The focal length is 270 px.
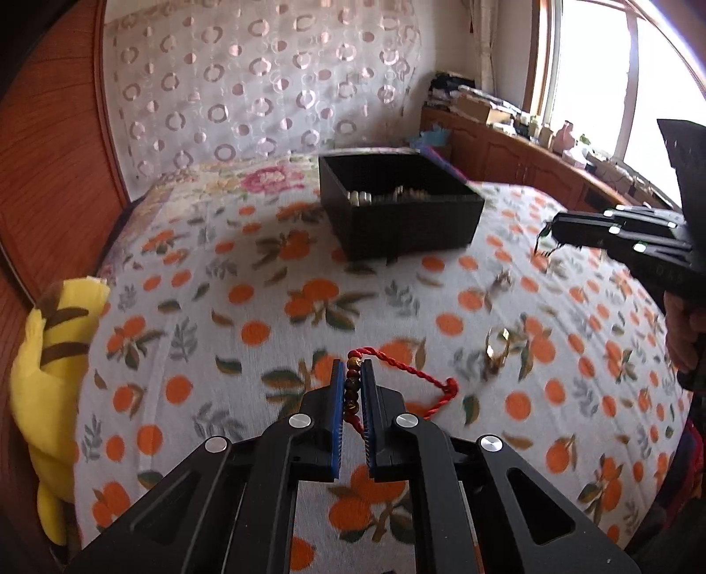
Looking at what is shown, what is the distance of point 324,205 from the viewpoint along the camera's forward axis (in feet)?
0.943

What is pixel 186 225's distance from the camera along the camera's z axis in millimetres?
272

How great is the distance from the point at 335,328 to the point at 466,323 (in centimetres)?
9.6

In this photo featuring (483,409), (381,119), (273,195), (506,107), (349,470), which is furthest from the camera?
(381,119)

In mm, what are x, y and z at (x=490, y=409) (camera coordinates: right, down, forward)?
(85, 67, 142)

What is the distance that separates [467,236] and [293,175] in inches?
38.53

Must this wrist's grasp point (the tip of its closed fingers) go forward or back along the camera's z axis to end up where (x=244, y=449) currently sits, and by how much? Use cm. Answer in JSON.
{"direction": "back", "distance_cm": 6.1}

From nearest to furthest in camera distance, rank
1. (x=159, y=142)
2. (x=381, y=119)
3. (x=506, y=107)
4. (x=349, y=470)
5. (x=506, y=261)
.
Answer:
1. (x=349, y=470)
2. (x=506, y=261)
3. (x=506, y=107)
4. (x=159, y=142)
5. (x=381, y=119)

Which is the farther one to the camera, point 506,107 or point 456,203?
point 506,107

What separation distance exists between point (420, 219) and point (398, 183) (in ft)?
0.398

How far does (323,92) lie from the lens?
1547 millimetres

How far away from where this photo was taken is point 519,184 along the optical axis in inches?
49.59

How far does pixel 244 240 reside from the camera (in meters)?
0.248

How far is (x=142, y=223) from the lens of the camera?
675 mm

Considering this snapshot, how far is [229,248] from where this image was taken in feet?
0.788

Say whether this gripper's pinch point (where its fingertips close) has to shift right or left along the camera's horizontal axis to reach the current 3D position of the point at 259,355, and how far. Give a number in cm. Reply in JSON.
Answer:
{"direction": "left", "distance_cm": 6.0}

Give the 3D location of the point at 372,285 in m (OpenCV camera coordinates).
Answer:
(0.016, -0.012, 0.211)

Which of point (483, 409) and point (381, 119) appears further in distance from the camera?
point (381, 119)

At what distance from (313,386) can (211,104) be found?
207.2cm

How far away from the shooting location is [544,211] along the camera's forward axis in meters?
0.345

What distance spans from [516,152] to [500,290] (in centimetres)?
152.9

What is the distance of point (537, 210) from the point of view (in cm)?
34.3

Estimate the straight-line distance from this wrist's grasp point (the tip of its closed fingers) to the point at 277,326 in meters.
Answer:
0.073

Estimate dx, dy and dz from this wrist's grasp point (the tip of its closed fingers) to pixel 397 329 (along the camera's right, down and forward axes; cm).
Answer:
(3.1, -1.5, 5.3)

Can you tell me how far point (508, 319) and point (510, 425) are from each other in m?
0.088

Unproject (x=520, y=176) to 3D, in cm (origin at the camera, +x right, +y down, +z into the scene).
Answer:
(96.9, -71.5, 122.6)

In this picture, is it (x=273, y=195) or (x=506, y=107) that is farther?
(x=506, y=107)
